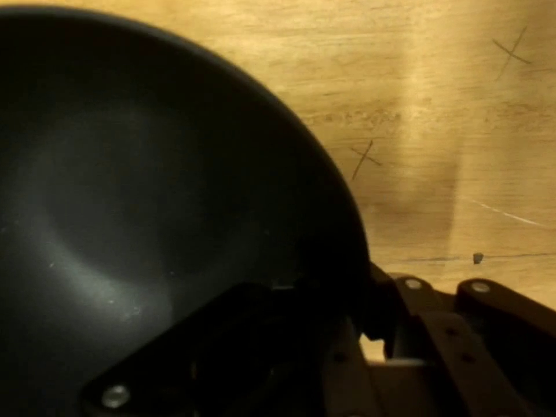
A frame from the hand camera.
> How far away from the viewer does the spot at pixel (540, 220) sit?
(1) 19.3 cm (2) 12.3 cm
(1) 19.3 cm
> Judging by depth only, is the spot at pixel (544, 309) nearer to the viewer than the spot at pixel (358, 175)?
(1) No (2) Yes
(2) Yes
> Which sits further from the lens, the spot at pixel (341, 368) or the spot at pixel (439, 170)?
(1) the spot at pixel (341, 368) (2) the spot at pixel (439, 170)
(2) the spot at pixel (439, 170)
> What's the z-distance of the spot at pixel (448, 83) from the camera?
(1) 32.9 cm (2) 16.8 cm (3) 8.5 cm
(2) 16.8 cm
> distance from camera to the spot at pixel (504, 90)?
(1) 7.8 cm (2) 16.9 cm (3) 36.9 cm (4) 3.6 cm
(2) 16.9 cm
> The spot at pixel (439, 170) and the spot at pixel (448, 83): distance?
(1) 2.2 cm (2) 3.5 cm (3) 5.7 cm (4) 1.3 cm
(2) 3.5 cm
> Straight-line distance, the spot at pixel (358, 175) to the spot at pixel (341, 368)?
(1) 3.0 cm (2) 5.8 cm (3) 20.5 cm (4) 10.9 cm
(4) 10.9 cm
